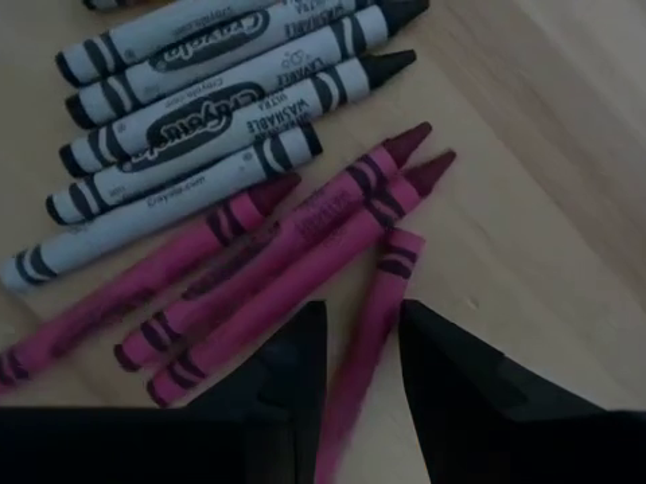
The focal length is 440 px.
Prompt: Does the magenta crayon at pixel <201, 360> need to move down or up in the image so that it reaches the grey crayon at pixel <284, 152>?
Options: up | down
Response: up

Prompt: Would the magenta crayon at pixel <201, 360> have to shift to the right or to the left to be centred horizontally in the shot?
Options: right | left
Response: right

